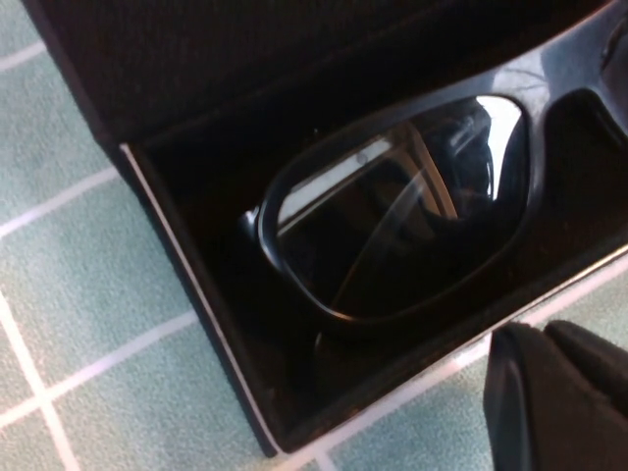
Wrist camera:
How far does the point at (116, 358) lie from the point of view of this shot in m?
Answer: 0.140 m
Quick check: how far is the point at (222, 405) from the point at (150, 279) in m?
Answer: 0.035 m
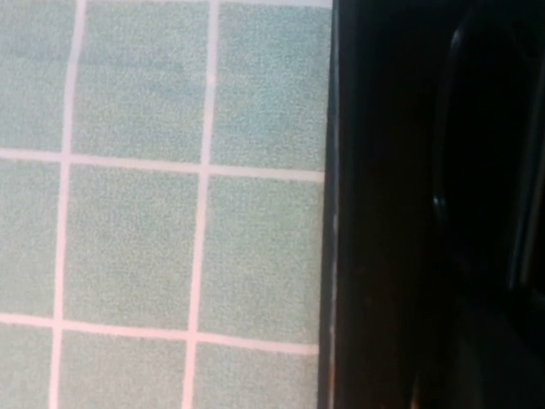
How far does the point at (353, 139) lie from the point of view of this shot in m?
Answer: 0.138 m
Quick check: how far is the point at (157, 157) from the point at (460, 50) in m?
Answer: 0.087 m
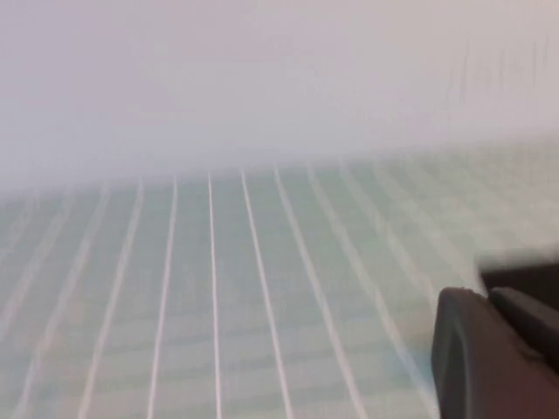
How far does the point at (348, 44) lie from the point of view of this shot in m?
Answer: 0.669 m
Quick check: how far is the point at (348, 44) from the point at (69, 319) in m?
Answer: 0.460 m
